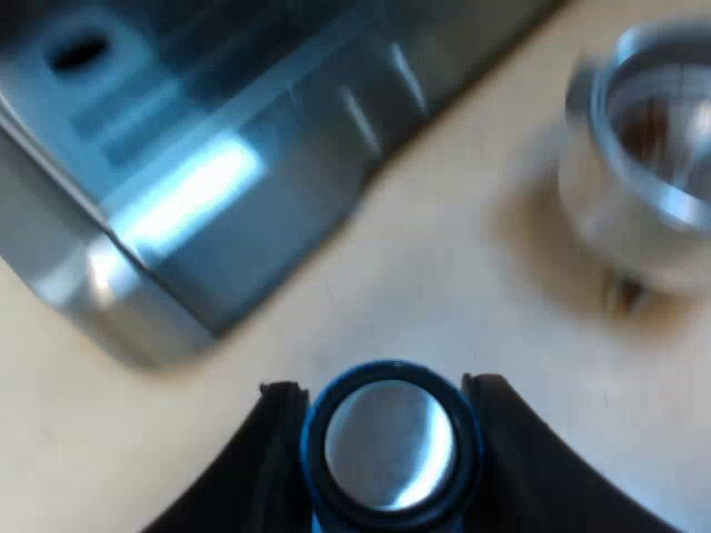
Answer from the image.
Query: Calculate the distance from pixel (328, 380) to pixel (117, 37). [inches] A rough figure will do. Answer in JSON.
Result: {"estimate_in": 5}
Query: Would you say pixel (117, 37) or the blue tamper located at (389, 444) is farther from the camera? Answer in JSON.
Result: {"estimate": "pixel (117, 37)"}
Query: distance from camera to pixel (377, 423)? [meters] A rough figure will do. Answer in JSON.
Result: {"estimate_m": 0.09}
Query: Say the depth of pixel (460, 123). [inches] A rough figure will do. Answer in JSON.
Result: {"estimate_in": 9}
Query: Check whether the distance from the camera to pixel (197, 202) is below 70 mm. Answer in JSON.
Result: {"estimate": false}
